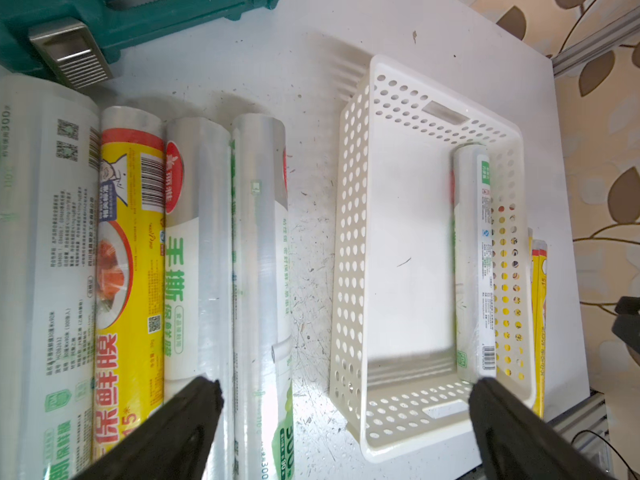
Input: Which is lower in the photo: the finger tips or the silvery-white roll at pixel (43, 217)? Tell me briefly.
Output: In the photo, the finger tips appear lower than the silvery-white roll at pixel (43, 217).
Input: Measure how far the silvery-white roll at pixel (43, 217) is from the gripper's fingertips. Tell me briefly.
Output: The gap is 20.5 centimetres.
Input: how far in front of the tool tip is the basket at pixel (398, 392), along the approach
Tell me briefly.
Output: Approx. 13.3 centimetres.
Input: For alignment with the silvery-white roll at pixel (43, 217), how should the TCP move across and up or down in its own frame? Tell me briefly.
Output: Move 18.3 centimetres left and 2.6 centimetres up.
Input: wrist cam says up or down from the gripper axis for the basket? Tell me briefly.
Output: The gripper should go down.
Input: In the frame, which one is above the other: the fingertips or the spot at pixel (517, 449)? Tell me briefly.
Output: The fingertips appear above the spot at pixel (517, 449) in the frame.
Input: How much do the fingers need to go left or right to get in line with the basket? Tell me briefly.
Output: About 6.0 centimetres right, I think.
